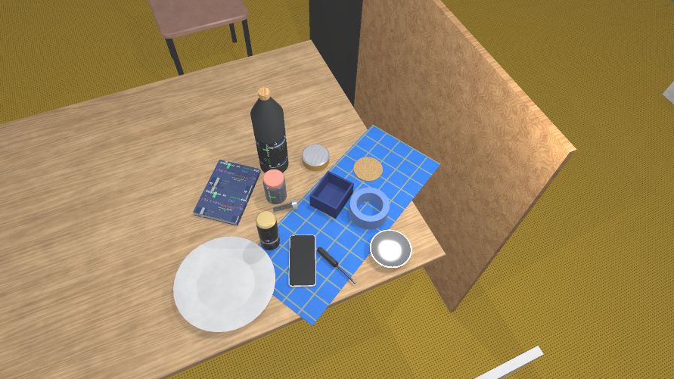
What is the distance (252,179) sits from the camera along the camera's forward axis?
1368 mm

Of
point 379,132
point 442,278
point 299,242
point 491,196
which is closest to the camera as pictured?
point 299,242

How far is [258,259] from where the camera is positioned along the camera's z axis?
123.4 cm

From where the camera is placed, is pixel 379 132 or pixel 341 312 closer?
pixel 379 132

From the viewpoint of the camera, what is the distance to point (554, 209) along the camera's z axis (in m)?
2.257

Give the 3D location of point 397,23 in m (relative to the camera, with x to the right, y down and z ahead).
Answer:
(0.203, -0.555, 1.535)

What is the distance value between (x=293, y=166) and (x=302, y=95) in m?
0.303

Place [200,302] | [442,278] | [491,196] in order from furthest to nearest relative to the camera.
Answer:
[442,278], [491,196], [200,302]

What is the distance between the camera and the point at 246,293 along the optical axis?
119.0 centimetres

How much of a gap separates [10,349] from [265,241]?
2.149ft

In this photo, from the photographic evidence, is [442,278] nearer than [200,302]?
No

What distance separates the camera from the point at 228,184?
4.452 ft

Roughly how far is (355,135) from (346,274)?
0.488 metres

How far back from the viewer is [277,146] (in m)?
1.293

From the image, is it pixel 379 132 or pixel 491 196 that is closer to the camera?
pixel 491 196

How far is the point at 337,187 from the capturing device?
1.377 metres

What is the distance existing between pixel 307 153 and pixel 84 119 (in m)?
0.751

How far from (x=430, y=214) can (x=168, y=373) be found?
1.107 meters

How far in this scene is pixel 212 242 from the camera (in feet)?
4.104

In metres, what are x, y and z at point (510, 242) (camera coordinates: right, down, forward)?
(0.813, 0.248, 2.150)

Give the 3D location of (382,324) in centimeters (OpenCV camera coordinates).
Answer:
(19.0, 56.5, 192.4)

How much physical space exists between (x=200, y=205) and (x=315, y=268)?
0.382 m

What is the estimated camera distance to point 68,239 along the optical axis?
126.6cm
